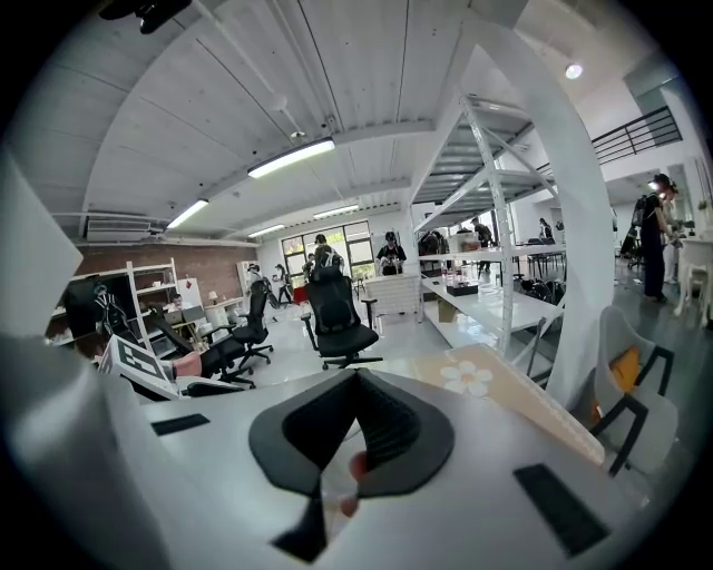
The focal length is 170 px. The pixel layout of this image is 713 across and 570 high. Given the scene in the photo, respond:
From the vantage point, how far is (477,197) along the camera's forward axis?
1028 millimetres

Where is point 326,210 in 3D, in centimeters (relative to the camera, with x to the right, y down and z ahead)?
(-77.7, -187.2, 400.8)

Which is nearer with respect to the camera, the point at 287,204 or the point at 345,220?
the point at 287,204

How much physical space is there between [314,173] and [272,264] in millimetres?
2927

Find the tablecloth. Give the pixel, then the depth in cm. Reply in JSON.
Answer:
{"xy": [490, 391], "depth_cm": 37.8}

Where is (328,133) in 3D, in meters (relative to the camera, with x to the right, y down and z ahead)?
(-0.395, -2.026, 1.774)

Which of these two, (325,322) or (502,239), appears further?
(325,322)

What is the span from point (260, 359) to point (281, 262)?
3157 millimetres

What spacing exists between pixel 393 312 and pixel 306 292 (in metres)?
1.54

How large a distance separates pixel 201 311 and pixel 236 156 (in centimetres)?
245.8

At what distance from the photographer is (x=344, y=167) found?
2.74 meters

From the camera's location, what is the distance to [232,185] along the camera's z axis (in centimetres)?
205.1

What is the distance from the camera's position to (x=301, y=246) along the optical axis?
176.96 inches

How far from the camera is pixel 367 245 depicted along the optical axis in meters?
4.59

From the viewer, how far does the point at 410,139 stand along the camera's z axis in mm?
2083

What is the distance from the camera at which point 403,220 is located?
15.001 feet

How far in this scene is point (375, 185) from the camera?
141.39 inches

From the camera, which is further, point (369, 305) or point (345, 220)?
point (345, 220)
